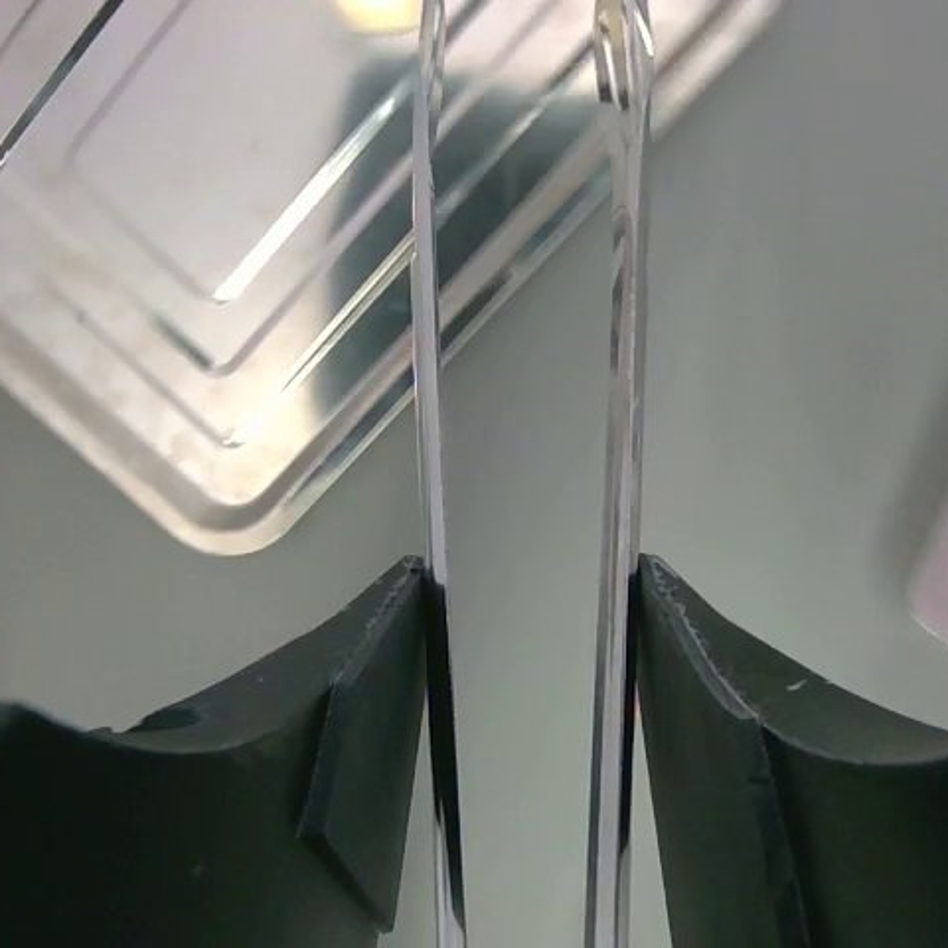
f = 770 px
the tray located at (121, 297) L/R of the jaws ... left
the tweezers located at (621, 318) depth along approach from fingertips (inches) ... 7.0
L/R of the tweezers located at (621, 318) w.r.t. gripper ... right
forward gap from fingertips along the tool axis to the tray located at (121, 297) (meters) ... 0.189
